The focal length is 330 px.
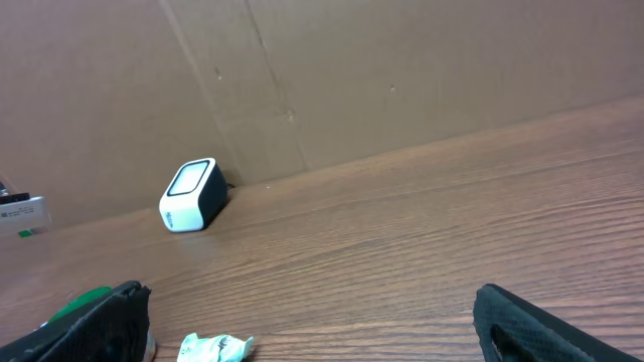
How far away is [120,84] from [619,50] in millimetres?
857

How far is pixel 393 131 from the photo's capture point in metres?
0.599

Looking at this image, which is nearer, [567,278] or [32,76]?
[567,278]

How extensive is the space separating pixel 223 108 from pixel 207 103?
0.107 ft

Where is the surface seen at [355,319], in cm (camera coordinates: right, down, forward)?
(3.4, 13.2, 30.8)

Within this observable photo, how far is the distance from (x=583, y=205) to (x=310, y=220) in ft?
1.081

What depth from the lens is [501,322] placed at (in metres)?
0.081

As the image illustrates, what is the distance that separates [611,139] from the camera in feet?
1.417

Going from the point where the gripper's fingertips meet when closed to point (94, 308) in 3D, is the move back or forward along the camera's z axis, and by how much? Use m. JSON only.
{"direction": "back", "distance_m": 0.021}

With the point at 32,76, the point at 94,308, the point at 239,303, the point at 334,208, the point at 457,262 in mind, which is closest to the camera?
the point at 94,308

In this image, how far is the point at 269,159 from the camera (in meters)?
0.663

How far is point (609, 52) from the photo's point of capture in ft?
1.618

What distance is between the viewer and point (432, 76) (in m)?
0.545

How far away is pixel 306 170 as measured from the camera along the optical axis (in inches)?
26.10

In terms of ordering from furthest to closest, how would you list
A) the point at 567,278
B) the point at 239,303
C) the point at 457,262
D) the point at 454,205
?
the point at 454,205 → the point at 239,303 → the point at 457,262 → the point at 567,278

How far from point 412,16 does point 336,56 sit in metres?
0.132

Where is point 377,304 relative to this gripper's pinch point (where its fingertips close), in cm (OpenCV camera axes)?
(5.7, 8.6, 22.1)

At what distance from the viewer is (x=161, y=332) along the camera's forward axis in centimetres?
37.4

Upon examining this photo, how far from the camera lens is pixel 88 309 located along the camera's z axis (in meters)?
0.073

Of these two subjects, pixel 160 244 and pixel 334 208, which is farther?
pixel 160 244

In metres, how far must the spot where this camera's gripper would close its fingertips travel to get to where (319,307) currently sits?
0.260

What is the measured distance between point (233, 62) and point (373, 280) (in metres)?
0.445

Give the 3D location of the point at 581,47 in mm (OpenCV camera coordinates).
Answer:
(401, -202, 495)

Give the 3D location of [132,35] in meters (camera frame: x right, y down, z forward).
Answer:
(-0.337, -0.259, 0.583)

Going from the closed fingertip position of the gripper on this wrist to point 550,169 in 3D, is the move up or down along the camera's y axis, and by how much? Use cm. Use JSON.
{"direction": "up", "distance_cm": 4.8}

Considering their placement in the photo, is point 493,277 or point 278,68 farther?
point 278,68

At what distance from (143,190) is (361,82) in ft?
1.820
